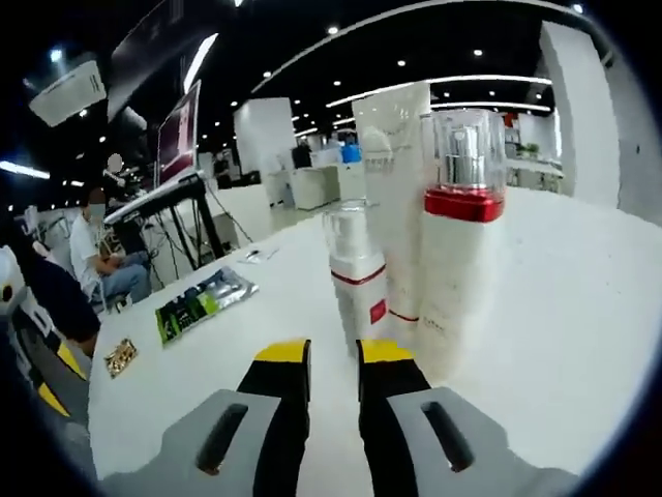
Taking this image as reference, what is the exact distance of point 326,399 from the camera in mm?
128

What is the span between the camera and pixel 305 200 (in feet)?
12.156

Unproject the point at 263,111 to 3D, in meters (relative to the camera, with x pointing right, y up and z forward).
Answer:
(-1.470, 2.792, 3.817)

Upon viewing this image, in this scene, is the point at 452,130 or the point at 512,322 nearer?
the point at 452,130

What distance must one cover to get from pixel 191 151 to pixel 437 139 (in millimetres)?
506

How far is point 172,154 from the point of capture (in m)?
0.461

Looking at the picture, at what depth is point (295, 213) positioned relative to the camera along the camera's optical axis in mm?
3734

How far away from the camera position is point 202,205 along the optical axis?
1.948ft

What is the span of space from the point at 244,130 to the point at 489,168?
4950mm

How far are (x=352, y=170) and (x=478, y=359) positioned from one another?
2822 mm

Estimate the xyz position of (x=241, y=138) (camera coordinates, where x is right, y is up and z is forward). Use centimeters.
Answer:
(-200.9, 232.4, 409.3)

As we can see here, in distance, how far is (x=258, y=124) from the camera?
12.544 ft

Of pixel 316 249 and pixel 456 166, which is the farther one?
pixel 316 249

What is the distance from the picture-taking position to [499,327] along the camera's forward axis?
143 millimetres

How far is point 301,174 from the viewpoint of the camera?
3.537 meters

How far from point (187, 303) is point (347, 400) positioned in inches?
10.38

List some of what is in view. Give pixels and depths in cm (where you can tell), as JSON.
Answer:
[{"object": "person", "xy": [98, 254]}, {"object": "small pump bottle", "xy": [357, 274], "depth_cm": 12.0}]

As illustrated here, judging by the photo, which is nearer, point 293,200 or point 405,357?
point 405,357
